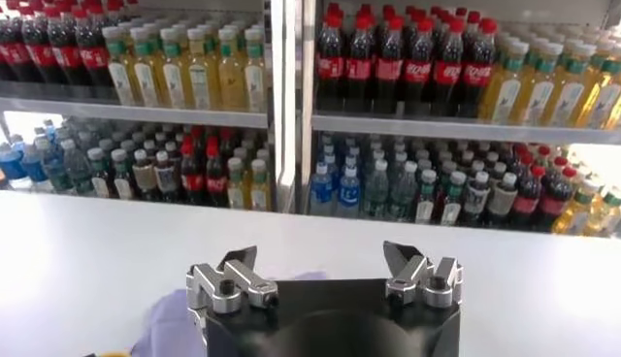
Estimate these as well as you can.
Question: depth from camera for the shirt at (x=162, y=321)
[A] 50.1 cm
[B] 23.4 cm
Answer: B

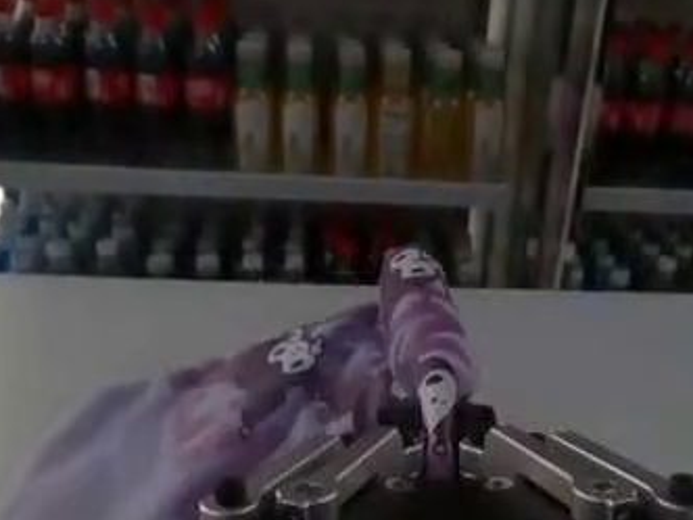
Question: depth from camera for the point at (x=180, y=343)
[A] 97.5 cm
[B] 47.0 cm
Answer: B

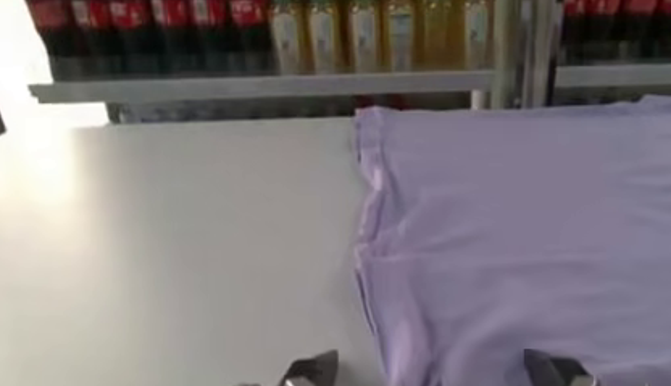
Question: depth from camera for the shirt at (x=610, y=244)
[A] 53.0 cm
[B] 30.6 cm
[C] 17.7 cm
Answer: B

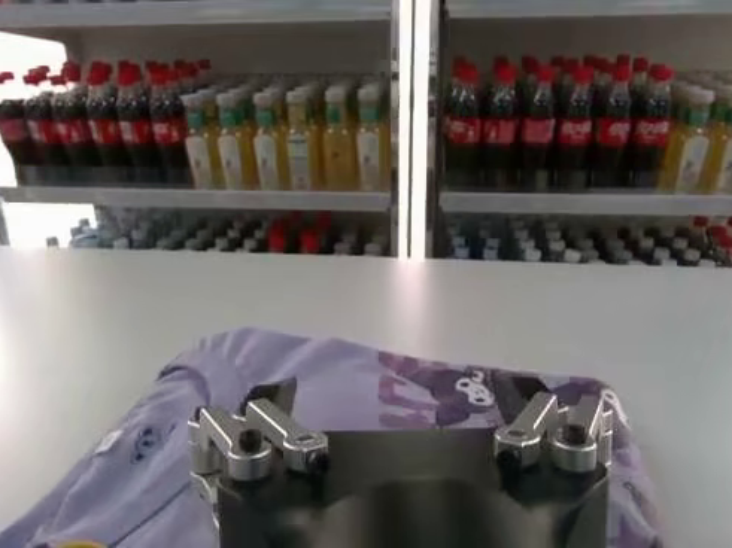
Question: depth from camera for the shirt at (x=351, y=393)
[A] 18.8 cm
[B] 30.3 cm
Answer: B

